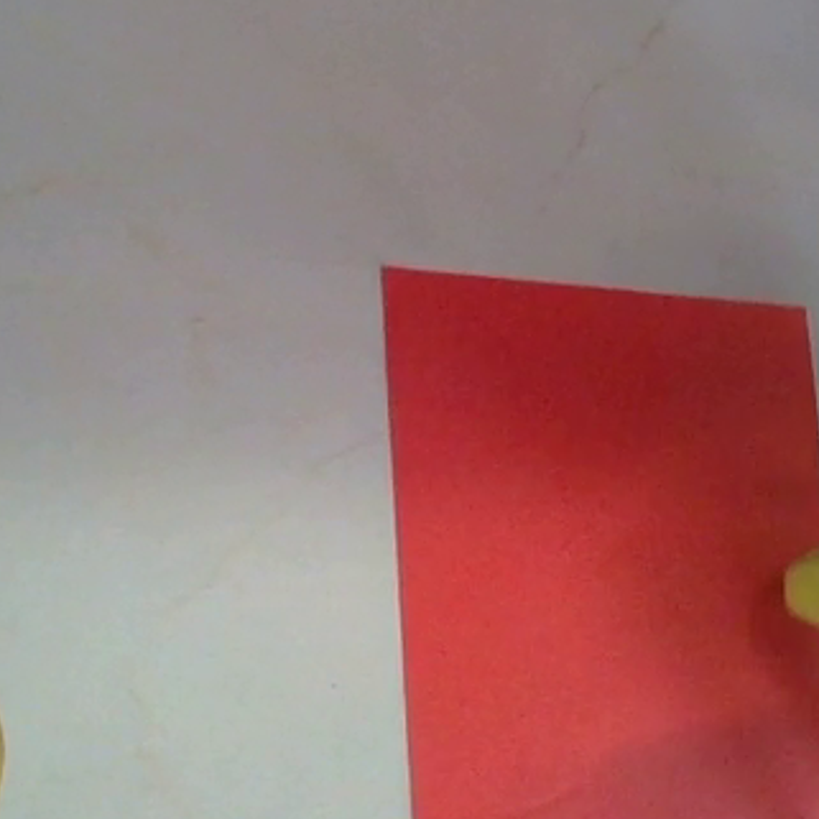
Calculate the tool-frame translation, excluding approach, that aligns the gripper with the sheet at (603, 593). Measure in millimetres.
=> right by 36 mm; down by 121 mm
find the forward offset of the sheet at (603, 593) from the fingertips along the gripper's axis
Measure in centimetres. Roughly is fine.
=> ~16 cm
